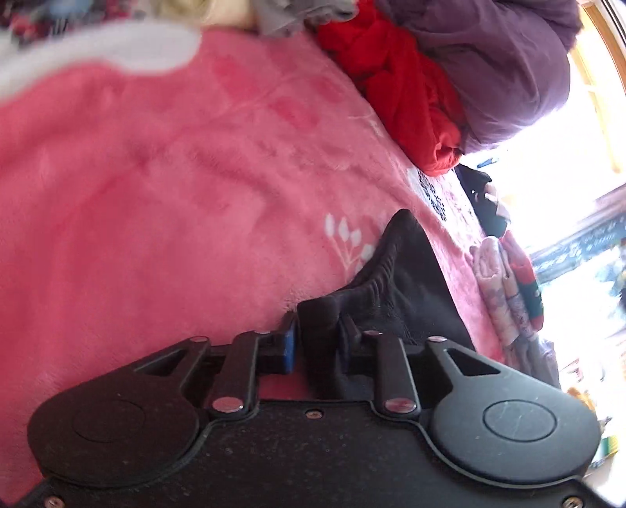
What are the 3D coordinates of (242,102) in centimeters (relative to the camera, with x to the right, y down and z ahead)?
(-4.9, -10.1, 17.5)

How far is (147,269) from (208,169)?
6.2cm

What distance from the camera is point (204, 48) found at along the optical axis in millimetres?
159

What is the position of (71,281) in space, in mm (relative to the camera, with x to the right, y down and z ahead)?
(-82, 10, 72)

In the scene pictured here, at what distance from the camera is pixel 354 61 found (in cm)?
35.1

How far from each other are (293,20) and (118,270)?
0.24 m

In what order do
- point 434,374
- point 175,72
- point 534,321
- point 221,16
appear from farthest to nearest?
1. point 534,321
2. point 221,16
3. point 175,72
4. point 434,374

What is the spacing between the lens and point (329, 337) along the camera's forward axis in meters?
0.13

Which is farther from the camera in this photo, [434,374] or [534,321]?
[534,321]

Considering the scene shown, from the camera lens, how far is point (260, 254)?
5.78 inches

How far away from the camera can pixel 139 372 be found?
6.8 cm

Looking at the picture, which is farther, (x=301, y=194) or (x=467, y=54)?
(x=467, y=54)

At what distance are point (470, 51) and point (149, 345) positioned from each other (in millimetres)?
554

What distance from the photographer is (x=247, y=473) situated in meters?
0.04

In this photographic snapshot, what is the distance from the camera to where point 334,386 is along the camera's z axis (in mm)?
129

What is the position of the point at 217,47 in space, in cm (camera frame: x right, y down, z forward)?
(-7.3, -15.4, 17.1)

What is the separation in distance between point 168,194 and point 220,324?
0.200 feet

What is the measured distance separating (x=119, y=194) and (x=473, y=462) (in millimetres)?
138

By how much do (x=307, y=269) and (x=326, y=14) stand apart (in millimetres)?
250

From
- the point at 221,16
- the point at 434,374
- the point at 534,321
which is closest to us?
the point at 434,374

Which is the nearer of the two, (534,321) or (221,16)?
(221,16)

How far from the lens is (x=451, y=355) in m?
0.08

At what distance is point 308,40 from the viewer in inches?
12.55
